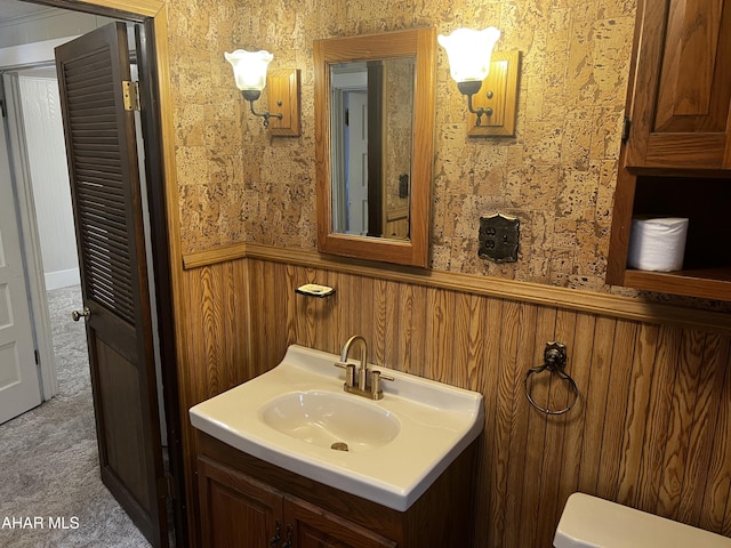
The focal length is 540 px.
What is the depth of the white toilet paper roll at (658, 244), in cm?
120.4
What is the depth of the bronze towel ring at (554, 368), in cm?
155.8
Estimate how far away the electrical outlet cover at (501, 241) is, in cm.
159.4
